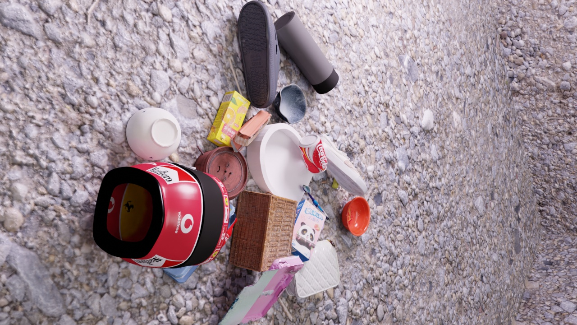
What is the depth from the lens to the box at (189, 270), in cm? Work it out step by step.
Edges: (171, 277), (236, 214)
Actual size parallel to the image plane ~ 20.4 cm
Apparent size = sqrt((236 - 171)**2 + (277 - 214)**2) = 91 px
Focal length ~ 410 px
Depth = focal length * actual size / apparent size = 410 * 20.4 / 91 = 91.9 cm
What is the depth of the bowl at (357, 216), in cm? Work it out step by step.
Edges: (357, 196), (357, 236)
Actual size parallel to the image plane ~ 13.3 cm
Apparent size = 236 - 196 = 40 px
Depth = focal length * actual size / apparent size = 410 * 13.3 / 40 = 136.3 cm
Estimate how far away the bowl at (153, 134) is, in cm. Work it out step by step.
Edges: (125, 134), (181, 134)
Actual size parallel to the image plane ~ 11.7 cm
Apparent size = 181 - 125 = 56 px
Depth = focal length * actual size / apparent size = 410 * 11.7 / 56 = 85.7 cm
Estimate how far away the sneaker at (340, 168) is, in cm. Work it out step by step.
Edges: (320, 135), (361, 196)
Actual size parallel to the image plane ~ 22.8 cm
Apparent size = sqrt((361 - 320)**2 + (196 - 135)**2) = 73 px
Depth = focal length * actual size / apparent size = 410 * 22.8 / 73 = 128.1 cm
